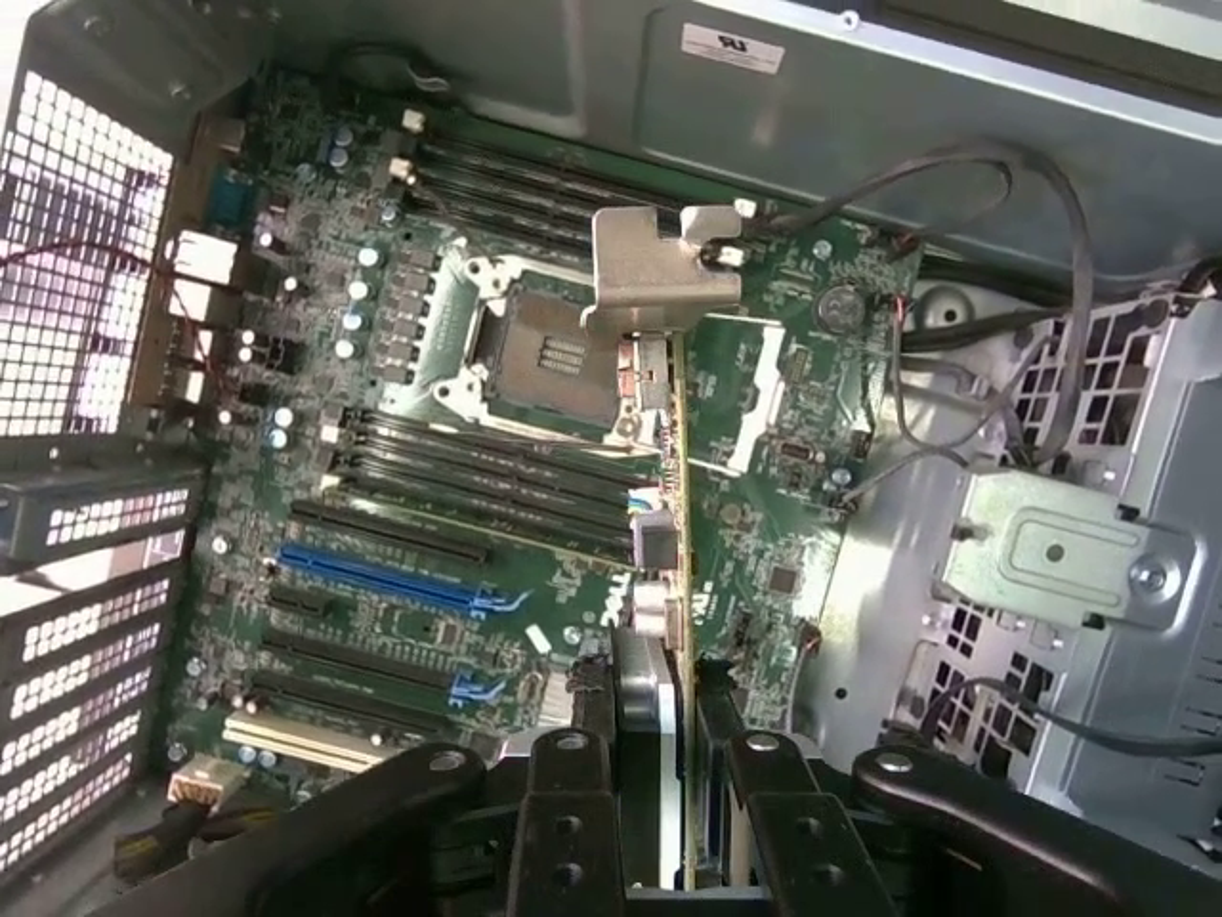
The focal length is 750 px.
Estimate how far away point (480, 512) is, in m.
0.334
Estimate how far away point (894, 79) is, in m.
0.207
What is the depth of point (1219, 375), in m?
0.256
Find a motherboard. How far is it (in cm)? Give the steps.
Position in the image: (455, 491)
Opposite edges: (201, 408), (829, 572)
Size in pixels = sqrt((829 - 201)**2 + (572 - 408)**2) = 649 px
Physical size ~ 29.0 cm
Distance from the camera = focal length * physical size / size in pixels = 750 * 29.0 / 649 = 33.5 cm
